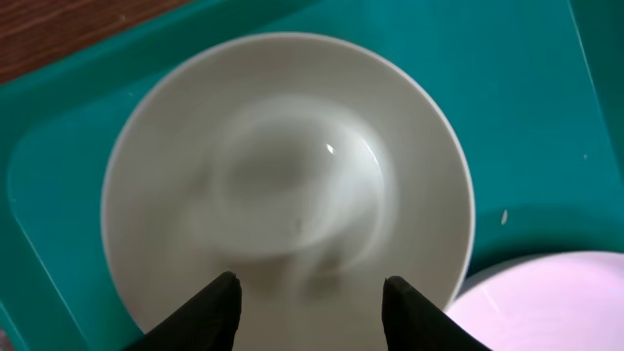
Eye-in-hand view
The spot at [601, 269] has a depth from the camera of 14.3 cm.
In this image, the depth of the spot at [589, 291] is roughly 15.1 cm.
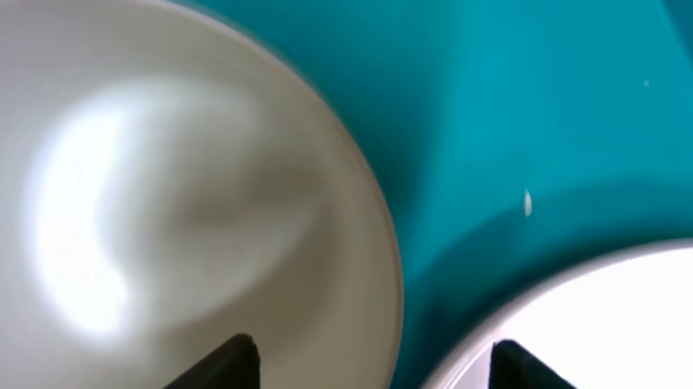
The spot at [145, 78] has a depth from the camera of 11.7 cm.
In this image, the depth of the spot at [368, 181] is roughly 12.6 cm.
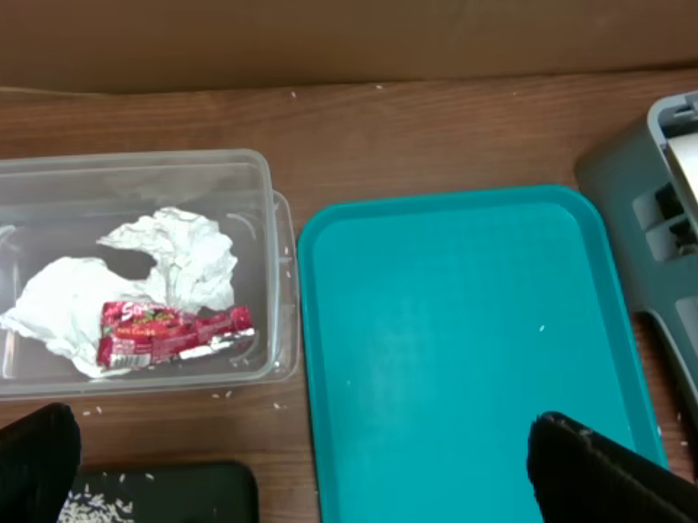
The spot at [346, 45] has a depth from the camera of 46.9 cm.
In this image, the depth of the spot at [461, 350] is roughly 45.8 cm.
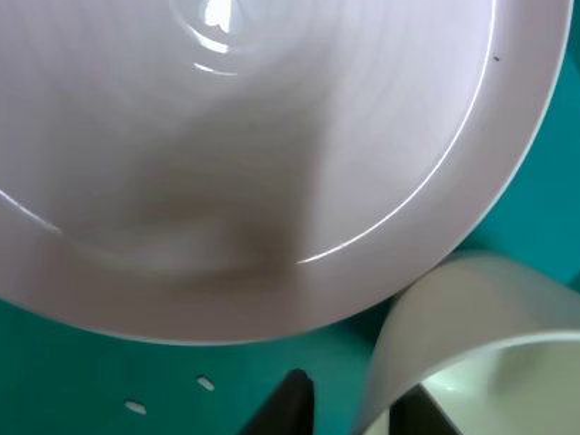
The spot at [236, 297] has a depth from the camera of 13.5 cm.
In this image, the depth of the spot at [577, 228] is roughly 16.1 cm.
